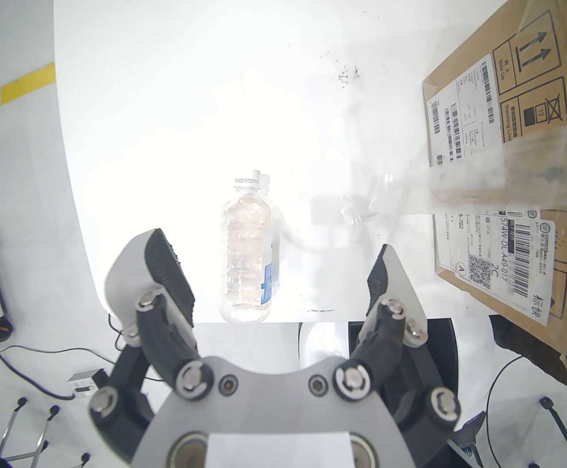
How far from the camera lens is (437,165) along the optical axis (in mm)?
235

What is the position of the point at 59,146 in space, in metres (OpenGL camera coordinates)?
(-1.100, 0.459, -0.996)

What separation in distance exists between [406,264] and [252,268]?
20.3 cm

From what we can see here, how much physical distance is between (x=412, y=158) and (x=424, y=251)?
0.119 m

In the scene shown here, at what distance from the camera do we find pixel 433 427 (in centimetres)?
5.6

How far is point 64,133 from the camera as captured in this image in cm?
29.6

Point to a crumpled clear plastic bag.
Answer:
(376, 200)

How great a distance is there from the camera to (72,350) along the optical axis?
3.836 feet

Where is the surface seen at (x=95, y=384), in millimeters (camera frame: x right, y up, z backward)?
(-988, -816, -1076)

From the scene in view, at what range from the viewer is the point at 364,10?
0.741ft

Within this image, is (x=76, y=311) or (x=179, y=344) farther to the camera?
(x=76, y=311)

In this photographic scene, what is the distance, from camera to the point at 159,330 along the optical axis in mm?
74

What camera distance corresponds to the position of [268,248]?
0.249 meters

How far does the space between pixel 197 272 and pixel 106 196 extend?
17.9cm

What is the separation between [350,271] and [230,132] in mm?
242

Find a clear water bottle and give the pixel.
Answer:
(246,257)

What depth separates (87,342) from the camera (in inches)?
45.29

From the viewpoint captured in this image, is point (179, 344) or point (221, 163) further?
point (221, 163)

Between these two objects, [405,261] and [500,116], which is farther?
[405,261]
